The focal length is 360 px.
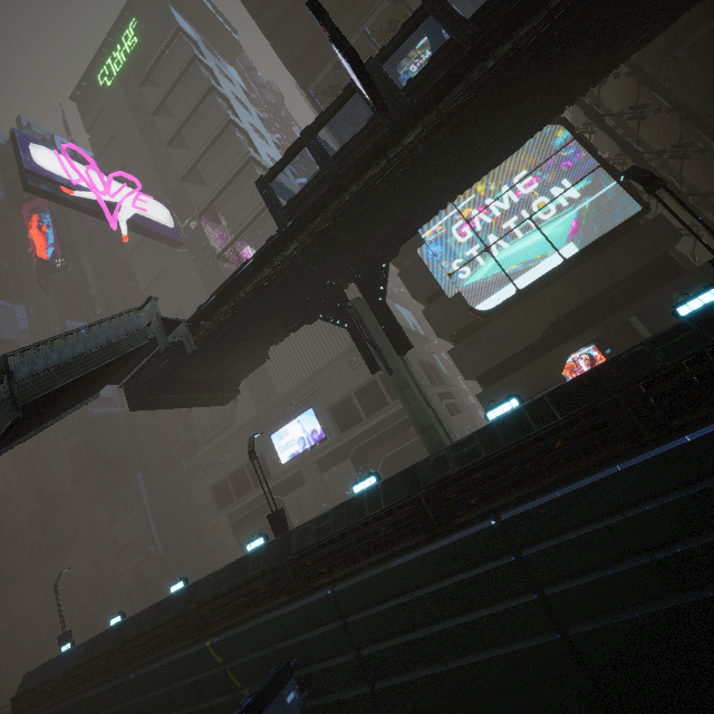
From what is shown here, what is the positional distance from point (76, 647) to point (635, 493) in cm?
2799

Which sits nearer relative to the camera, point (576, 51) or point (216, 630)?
point (576, 51)

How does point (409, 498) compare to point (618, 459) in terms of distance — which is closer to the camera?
point (618, 459)

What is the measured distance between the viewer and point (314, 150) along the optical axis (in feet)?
46.0

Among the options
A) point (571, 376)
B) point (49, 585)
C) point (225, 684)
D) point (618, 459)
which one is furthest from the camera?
point (49, 585)

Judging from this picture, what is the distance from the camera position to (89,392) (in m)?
15.1

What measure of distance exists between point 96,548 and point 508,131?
57.2 metres

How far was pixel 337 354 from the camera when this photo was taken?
29.9 meters

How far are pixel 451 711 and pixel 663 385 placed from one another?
10360 millimetres

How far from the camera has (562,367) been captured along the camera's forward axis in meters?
18.3

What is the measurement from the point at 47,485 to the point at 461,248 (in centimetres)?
5553

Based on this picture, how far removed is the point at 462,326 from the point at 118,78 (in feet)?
197

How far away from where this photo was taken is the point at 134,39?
156 feet

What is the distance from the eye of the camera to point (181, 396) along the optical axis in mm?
18859

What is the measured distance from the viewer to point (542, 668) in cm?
879

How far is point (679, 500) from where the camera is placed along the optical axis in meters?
7.85

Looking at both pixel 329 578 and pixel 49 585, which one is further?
pixel 49 585

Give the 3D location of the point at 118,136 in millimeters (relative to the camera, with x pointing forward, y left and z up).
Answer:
(48094, 32088, 29683)

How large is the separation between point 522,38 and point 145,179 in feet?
156

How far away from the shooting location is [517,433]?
398 inches

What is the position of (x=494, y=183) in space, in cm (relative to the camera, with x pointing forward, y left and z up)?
(2033, -785, 988)

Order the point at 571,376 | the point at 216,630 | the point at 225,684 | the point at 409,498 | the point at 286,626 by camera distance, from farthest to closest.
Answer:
the point at 571,376
the point at 216,630
the point at 225,684
the point at 286,626
the point at 409,498

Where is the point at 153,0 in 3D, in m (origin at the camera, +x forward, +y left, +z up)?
(46.62, 26.59, 46.55)
